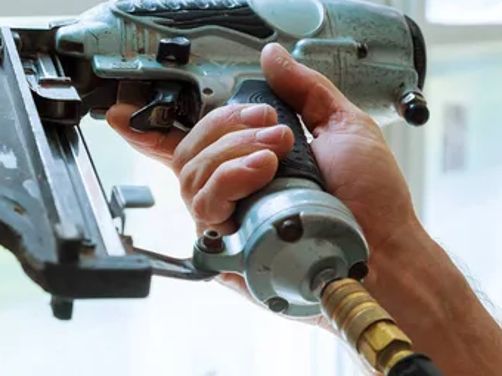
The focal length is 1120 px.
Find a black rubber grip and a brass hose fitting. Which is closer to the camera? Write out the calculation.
Black rubber grip: pixel (288, 117), depth ~ 60.1 cm
Brass hose fitting: pixel (365, 325), depth ~ 45.5 cm
Comparison: 45.5 < 60.1
Answer: brass hose fitting
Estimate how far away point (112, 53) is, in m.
0.608
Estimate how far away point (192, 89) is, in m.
0.621
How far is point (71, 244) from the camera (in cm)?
39.5
